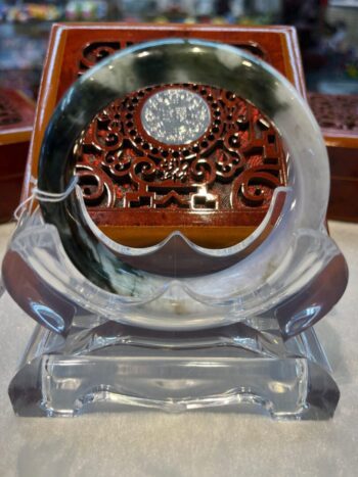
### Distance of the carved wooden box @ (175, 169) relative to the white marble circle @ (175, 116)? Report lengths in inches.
0.7

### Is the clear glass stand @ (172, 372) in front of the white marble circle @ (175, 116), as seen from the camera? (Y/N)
Y

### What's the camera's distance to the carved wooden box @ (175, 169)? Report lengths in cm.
27.4

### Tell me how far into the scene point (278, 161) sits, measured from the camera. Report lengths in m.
0.272

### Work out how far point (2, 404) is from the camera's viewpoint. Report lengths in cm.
22.8

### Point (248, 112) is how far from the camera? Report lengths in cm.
28.1

